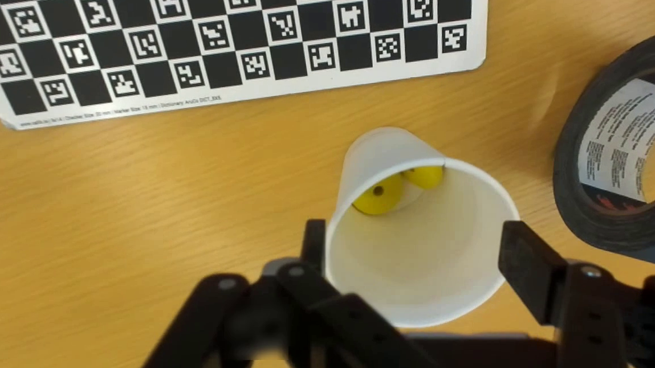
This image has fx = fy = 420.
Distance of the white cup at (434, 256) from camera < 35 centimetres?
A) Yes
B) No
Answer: A
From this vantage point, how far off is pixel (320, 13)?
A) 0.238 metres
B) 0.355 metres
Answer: A
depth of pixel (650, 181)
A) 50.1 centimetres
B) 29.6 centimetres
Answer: B
